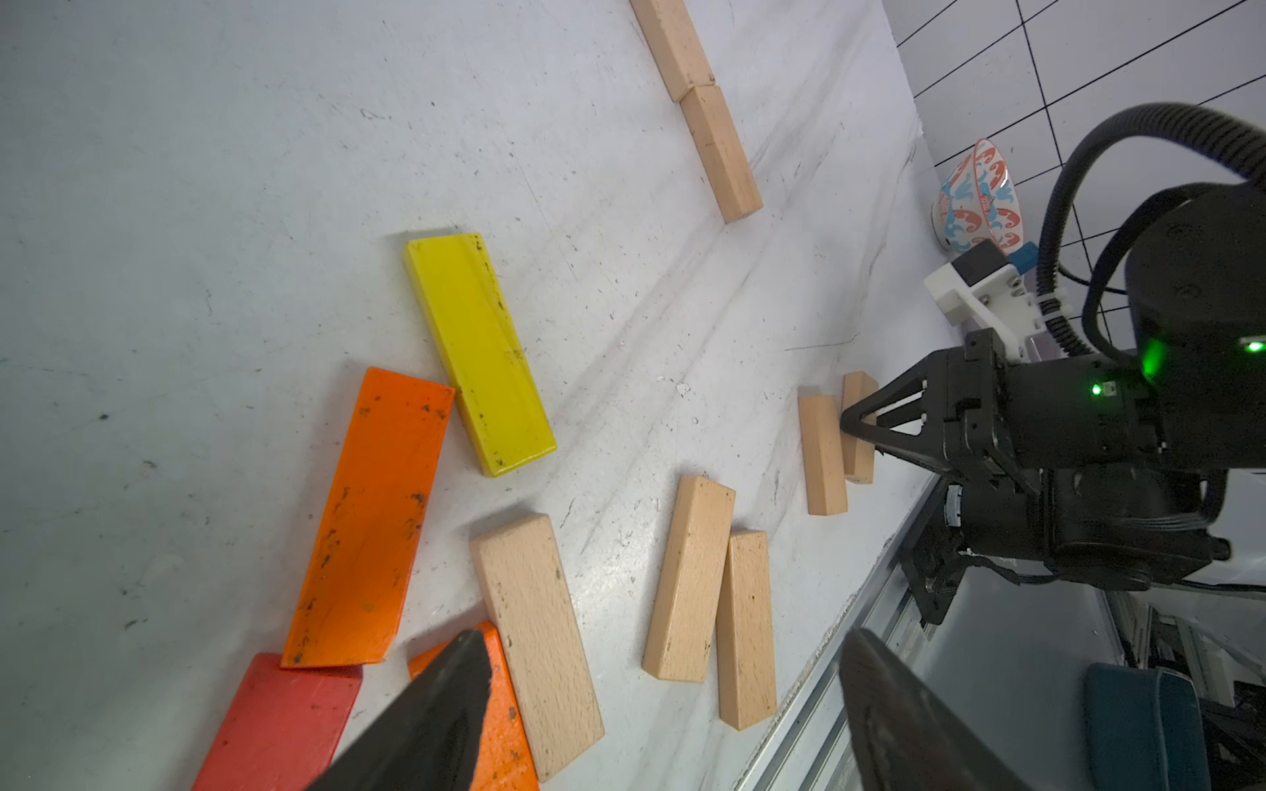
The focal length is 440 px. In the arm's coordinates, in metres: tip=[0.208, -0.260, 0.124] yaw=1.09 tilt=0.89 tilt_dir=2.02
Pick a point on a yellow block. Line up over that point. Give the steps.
Yellow block: pixel (446, 262)
Spot straight below the gripper: (509, 583)
Gap right in the picture ≈ -0.033 m
Gap up in the picture ≈ 0.113 m
Picture right, in the arm's axes = (cos(yaw), sin(yaw)) = (cos(1.09), sin(1.09)) = (0.462, 0.887)
Picture up, in the arm's axes = (-sin(yaw), cos(yaw)) = (-0.887, 0.462)
Move = gap right × picture right + gap up × picture up = -0.033 × (0.462, 0.887) + 0.113 × (-0.887, 0.462) = (-0.115, 0.023) m
Target = tip + move = (0.208, -0.260) + (-0.115, 0.023) = (0.093, -0.237) m
Length of the move = √((-0.115)² + 0.023²) = 0.117 m
Lined up already (within 0.02 m)? 0.117 ≥ 0.02, so no
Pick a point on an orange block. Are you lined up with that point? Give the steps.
Orange block: pixel (349, 611)
Spot straight below the gripper: (509, 583)
Gap right in the picture ≈ -0.050 m
Gap up in the picture ≈ -0.003 m
Picture right, in the arm's axes = (cos(yaw), sin(yaw)) = (cos(1.09), sin(1.09)) = (0.462, 0.887)
Picture up, in the arm's axes = (-sin(yaw), cos(yaw)) = (-0.887, 0.462)
Move = gap right × picture right + gap up × picture up = -0.050 × (0.462, 0.887) + (-0.003) × (-0.887, 0.462) = (-0.020, -0.046) m
Target = tip + move = (0.208, -0.260) + (-0.020, -0.046) = (0.188, -0.306) m
Length of the move = √((-0.020)² + (-0.046)²) = 0.050 m
Lined up (within 0.02 m)? 0.050 ≥ 0.02, so no
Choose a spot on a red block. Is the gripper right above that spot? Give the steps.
Red block: pixel (287, 715)
Spot straight below the gripper: (509, 583)
Gap right in the picture ≈ -0.062 m
Gap up in the picture ≈ -0.028 m
Picture right, in the arm's axes = (cos(yaw), sin(yaw)) = (cos(1.09), sin(1.09)) = (0.462, 0.887)
Picture up, in the arm's axes = (-sin(yaw), cos(yaw)) = (-0.887, 0.462)
Move = gap right × picture right + gap up × picture up = -0.062 × (0.462, 0.887) + (-0.028) × (-0.887, 0.462) = (-0.004, -0.068) m
Target = tip + move = (0.208, -0.260) + (-0.004, -0.068) = (0.204, -0.328) m
Length of the move = √((-0.004)² + (-0.068)²) = 0.068 m
Lined up (within 0.02 m)? 0.068 ≥ 0.02, so no
